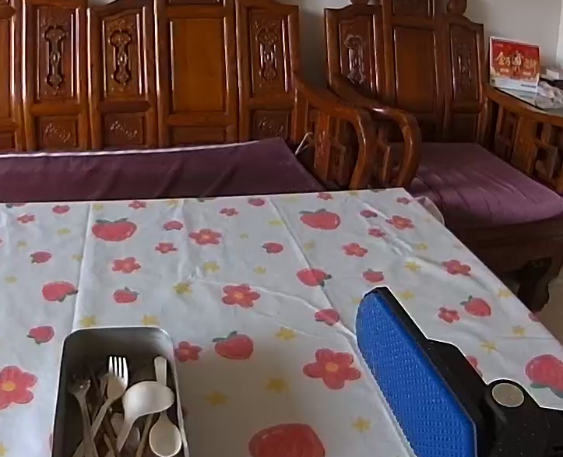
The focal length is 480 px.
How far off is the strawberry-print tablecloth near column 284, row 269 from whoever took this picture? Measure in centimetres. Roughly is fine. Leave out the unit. 76
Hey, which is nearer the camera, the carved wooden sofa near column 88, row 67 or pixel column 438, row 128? carved wooden sofa near column 88, row 67
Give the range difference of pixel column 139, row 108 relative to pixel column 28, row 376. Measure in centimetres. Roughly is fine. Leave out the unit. 96
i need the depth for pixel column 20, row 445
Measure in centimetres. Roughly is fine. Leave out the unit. 41
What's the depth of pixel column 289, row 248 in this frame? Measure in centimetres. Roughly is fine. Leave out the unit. 82
